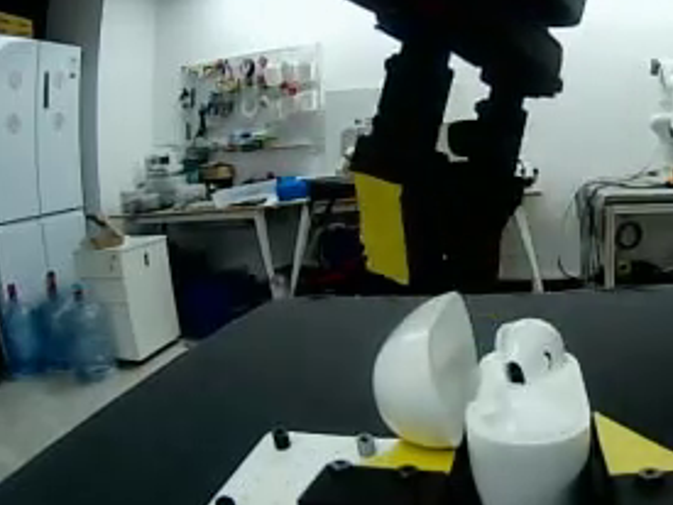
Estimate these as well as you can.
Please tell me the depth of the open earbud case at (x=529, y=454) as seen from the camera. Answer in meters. 0.09
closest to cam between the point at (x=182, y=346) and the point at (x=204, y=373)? point at (x=204, y=373)
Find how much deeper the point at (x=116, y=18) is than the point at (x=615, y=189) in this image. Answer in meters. 1.28
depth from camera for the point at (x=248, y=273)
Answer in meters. 3.27
